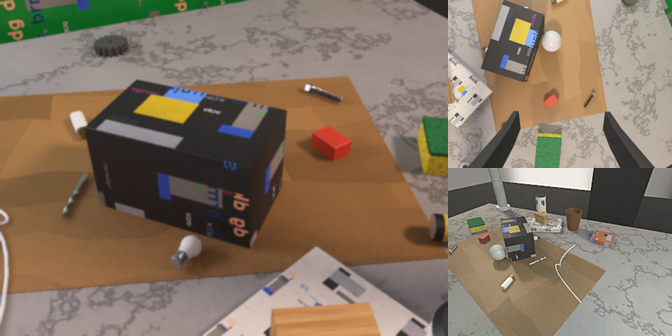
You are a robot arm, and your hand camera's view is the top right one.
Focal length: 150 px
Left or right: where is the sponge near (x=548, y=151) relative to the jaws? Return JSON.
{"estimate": "left"}
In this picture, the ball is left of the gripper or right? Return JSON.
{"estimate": "left"}
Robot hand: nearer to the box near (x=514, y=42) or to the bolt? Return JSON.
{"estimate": "box"}
